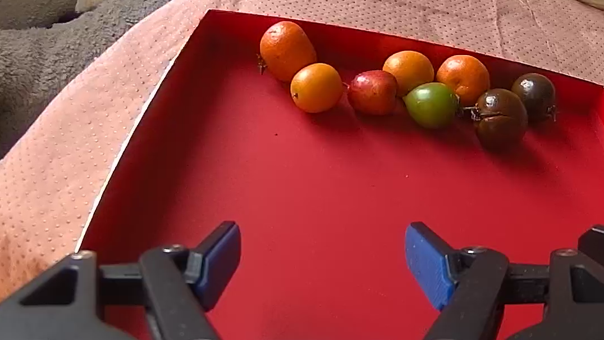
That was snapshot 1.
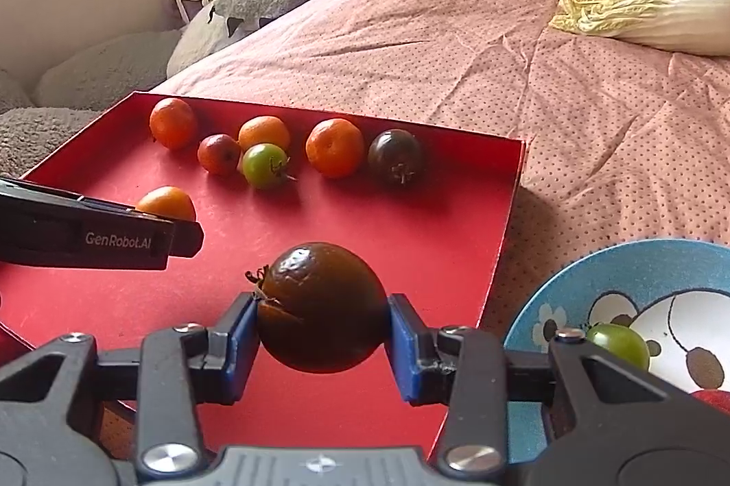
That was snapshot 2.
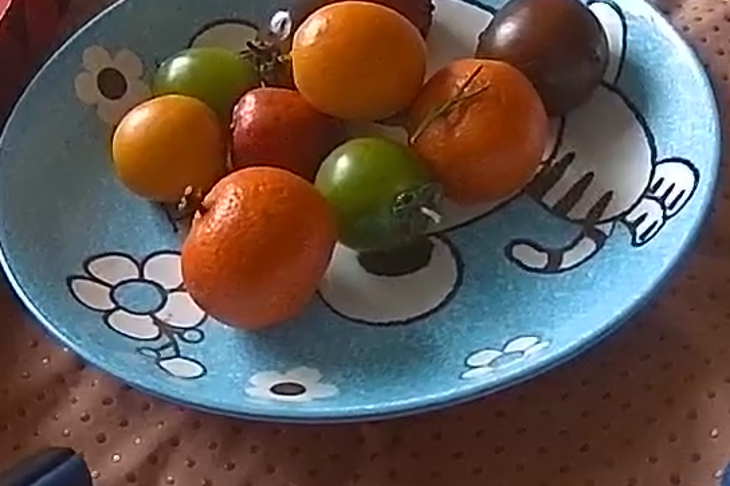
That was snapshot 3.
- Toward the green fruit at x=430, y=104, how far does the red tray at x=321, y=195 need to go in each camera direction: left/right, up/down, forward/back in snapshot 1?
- 6.9cm right, 5.2cm up, 3.3cm forward.
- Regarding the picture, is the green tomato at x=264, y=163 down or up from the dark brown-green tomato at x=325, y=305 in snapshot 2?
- Up.
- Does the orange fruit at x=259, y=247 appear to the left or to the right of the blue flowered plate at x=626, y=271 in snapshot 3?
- Left.
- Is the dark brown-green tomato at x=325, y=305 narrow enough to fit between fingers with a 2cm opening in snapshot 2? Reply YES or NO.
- NO.
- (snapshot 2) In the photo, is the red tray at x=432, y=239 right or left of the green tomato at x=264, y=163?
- Right.
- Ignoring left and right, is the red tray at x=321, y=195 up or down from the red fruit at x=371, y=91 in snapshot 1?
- Down.
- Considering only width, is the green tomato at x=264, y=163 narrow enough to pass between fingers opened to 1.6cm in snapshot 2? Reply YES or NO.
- NO.
